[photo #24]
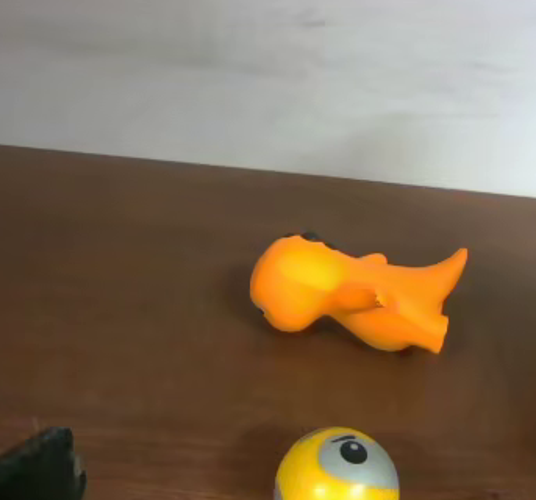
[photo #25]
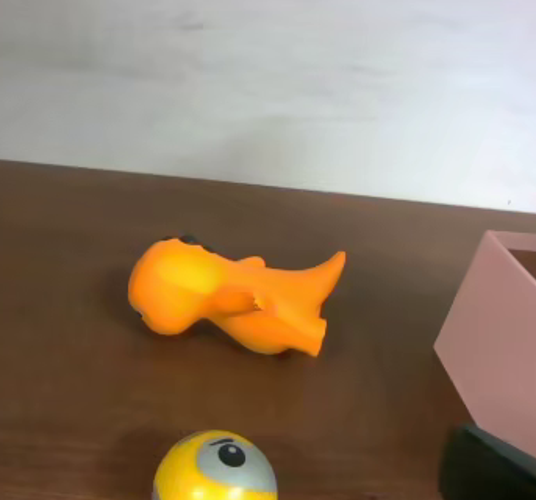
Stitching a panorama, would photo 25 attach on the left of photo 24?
No
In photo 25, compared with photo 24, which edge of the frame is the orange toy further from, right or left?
Right
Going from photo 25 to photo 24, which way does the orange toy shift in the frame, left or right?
Right
